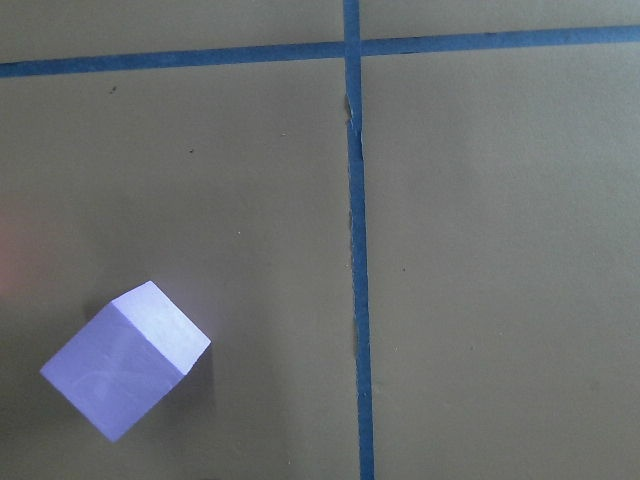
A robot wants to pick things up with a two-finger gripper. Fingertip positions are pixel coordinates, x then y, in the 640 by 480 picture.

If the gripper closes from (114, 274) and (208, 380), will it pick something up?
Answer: Yes

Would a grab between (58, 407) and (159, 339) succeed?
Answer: No

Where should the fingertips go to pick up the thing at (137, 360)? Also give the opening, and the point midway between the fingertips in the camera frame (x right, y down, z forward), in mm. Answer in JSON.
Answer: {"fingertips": [[81, 310], [180, 401]], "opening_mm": 83, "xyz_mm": [-118, 73, 286]}

